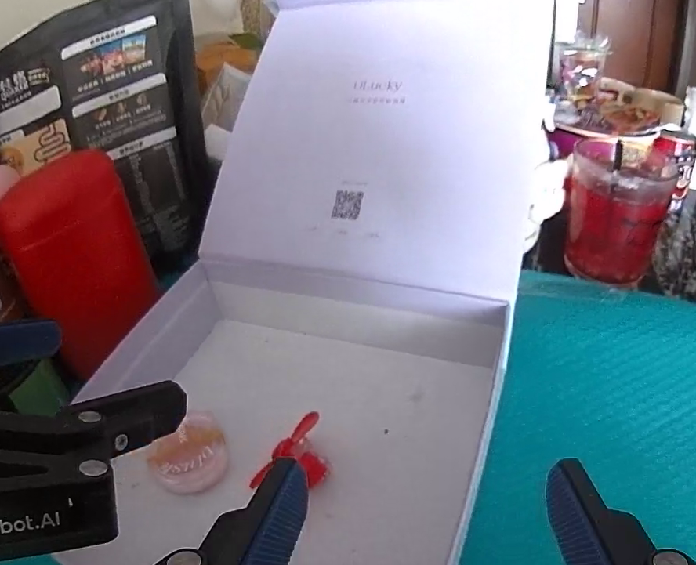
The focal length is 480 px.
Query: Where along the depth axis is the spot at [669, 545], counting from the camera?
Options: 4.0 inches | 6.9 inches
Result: 6.9 inches
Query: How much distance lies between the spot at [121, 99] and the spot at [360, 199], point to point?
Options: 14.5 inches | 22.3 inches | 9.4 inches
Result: 9.4 inches
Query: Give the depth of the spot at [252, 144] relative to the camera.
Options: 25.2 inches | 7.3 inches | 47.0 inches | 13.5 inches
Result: 13.5 inches
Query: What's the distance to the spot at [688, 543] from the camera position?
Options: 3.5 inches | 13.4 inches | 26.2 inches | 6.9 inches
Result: 6.9 inches
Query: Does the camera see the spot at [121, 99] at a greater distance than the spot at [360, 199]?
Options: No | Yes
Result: Yes
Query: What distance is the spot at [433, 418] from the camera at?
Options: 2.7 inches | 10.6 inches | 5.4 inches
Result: 10.6 inches
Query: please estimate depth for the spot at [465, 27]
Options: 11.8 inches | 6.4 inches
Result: 11.8 inches
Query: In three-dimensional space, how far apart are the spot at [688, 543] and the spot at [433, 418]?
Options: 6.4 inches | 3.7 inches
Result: 6.4 inches
